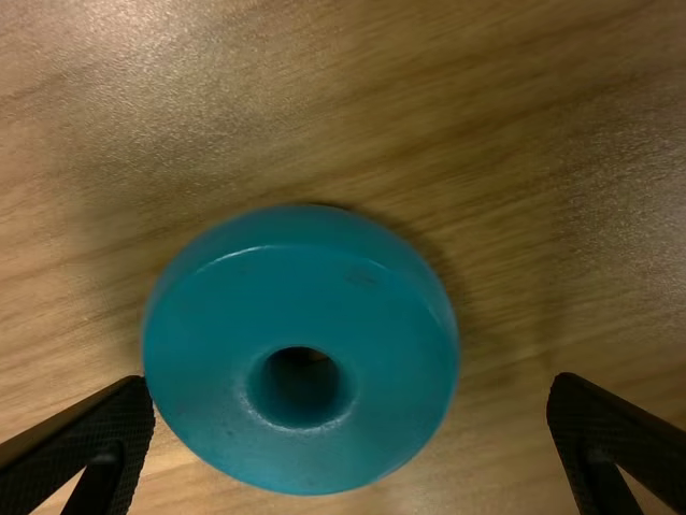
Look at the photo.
Question: From where this photo was taken, how far away is the surface at (562, 141)?
1) 0.146 metres
2) 0.079 metres
Answer: 2)

Question: Tell me the distance from the viewpoint to the surface at (352, 439).
1) 0.083 metres
2) 0.052 metres
Answer: 1)

Question: what depth is the surface at (510, 315) at
1) 0.094 metres
2) 0.061 metres
Answer: 1)

Question: distance from camera to the surface at (495, 31)?
1) 0.116 metres
2) 0.072 metres
Answer: 2)

Question: What's the depth of the surface at (651, 154) in this frame?
1) 0.152 metres
2) 0.080 metres
3) 0.287 metres
Answer: 2)

Question: I want to know how far the surface at (555, 369) is from the camera.
1) 0.056 metres
2) 0.100 metres
Answer: 2)

Question: If I'm looking through this camera, how far away is the surface at (618, 120)?
1) 0.295 metres
2) 0.151 metres
3) 0.078 metres
Answer: 3)

